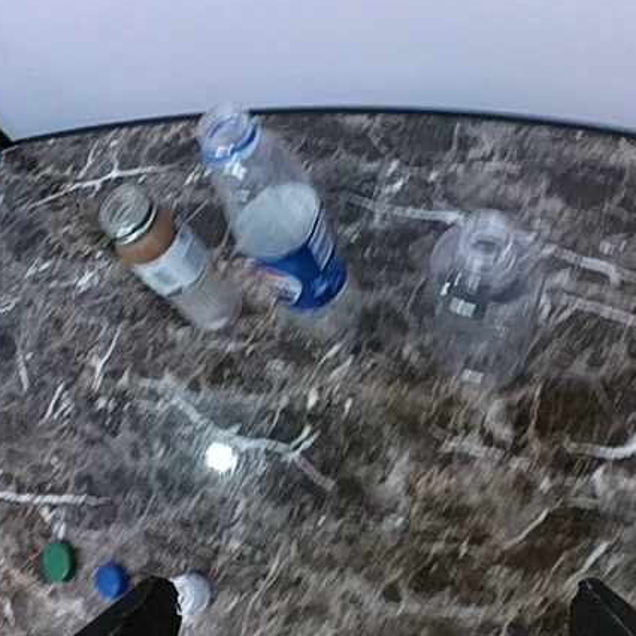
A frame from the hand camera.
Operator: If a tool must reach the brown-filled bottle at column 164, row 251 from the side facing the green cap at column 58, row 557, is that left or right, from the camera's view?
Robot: Left.
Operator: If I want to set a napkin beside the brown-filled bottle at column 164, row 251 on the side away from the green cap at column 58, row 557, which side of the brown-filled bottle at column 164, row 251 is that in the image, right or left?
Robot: Right.
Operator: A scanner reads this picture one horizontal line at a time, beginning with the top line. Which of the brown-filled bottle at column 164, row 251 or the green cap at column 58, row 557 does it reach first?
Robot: The brown-filled bottle.
